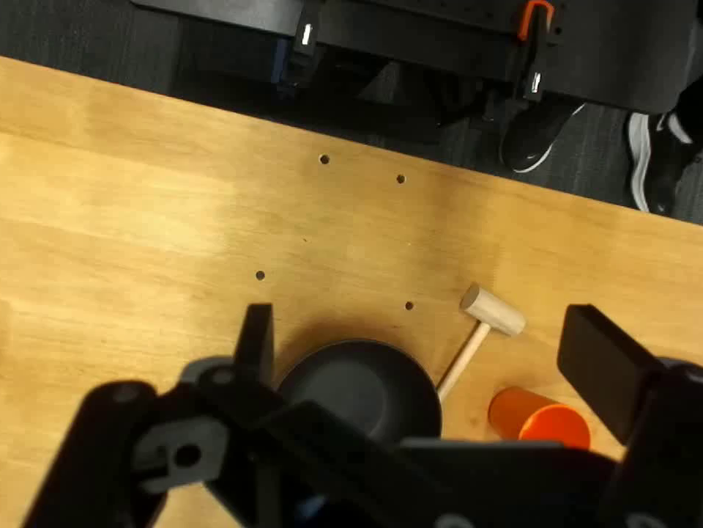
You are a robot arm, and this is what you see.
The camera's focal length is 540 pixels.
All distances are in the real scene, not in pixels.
What's the length of the vector from the spot at <510, 408> to the spot at <108, 349>? Roughly is fine. Reply in plain English.
Answer: About 16 inches.
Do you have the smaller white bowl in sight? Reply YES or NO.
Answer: NO
I'd like to know which is nearer the camera: the spot at <574, 309> or the spot at <247, 270>. Reply in plain English.
Answer: That's the spot at <574, 309>.
is there a bowl here
Reply YES or NO.
Answer: YES
